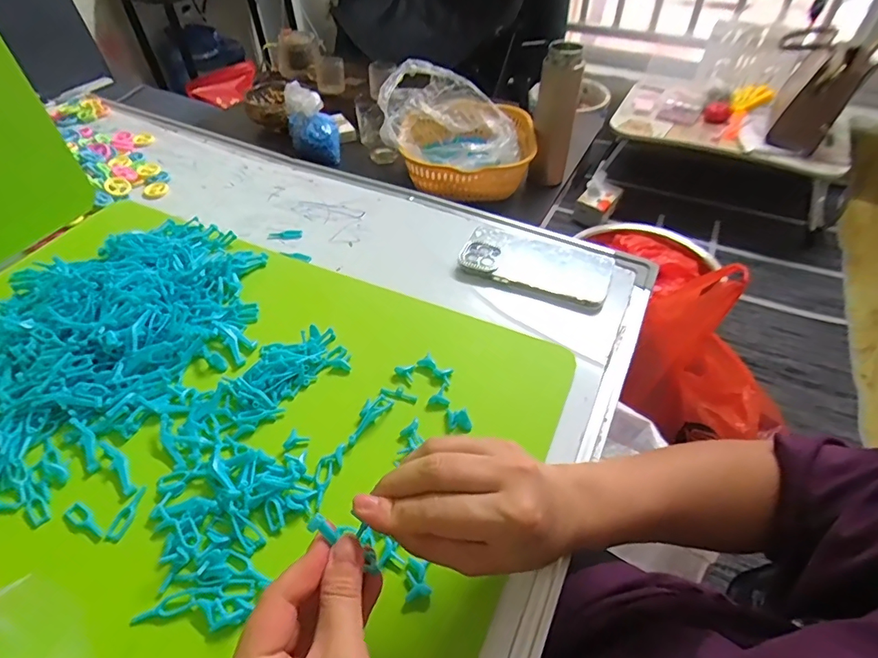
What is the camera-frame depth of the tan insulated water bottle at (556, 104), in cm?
78.4
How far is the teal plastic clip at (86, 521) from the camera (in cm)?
34.5
